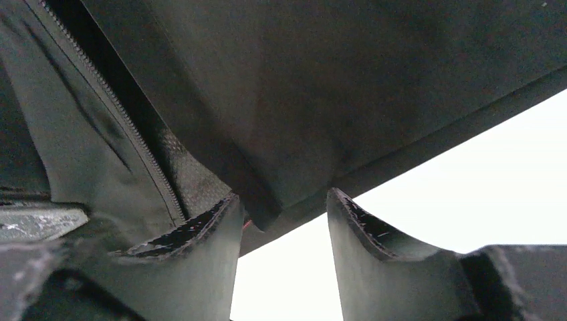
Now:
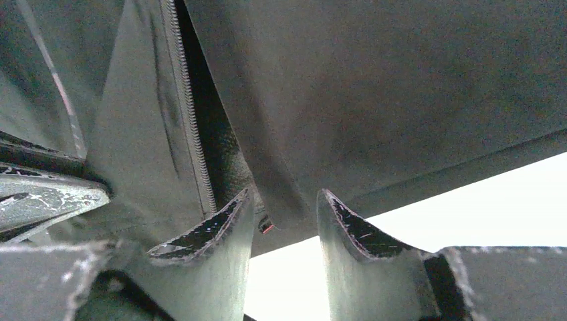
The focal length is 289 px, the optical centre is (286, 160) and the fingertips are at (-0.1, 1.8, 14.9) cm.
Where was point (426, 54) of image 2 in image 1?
[383, 11]
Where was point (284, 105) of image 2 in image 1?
[231, 91]
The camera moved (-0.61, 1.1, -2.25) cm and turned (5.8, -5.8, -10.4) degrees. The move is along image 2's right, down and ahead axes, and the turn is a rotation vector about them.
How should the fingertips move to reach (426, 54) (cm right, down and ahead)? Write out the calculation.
In image 1: (383, 11)
Lens distortion: small
With the camera's turn undone = (383, 11) rotated by (-5.8, 5.8, 10.4) degrees = (435, 63)
Shift in x = 435 - 426 = 9 px, too small to triangulate
Depth by eye ≈ 14.1 cm
Right of the camera = (x - centre x) * depth / focal length = (426 - 286) * 14.1 / 289 = 6.8 cm
Down from the camera = (y - centre y) * depth / focal length = (54 - 160) * 14.1 / 289 = -5.2 cm
From the fingertips = (right, down, depth) - fingertips = (6.8, -5.2, 14.1) - (-0.1, 1.8, 14.9) = (6.9, -7.0, -0.8) cm
Between the fingers? no
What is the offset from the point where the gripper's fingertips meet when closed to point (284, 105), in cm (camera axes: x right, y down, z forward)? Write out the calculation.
In image 1: (231, 91)
Lens distortion: small
With the camera's turn undone = (231, 91) rotated by (-5.8, 5.8, 10.4) degrees = (272, 116)
Shift in x = 272 - 284 = -12 px
Pixels from centre = 272 - 286 = -14 px
Depth = (focal length * move right - pixels from centre * move ahead) / shift = (289 * (-0.61) - (-14) * (-2.25)) / (-12) = (-176.29 - 31.5) / (-12) = -207.79 / (-12) = 17.3 cm
Right of the camera = (x - centre x) * depth / focal length = (284 - 286) * 17.3 / 289 = -0.1 cm
Down from the camera = (y - centre y) * depth / focal length = (105 - 160) * 17.3 / 289 = -3.3 cm
From the fingertips = (right, down, depth) - fingertips = (-0.1, -3.3, 17.3) - (-0.1, 1.8, 14.9) = (0.0, -5.1, 2.4) cm
Between the fingers? no
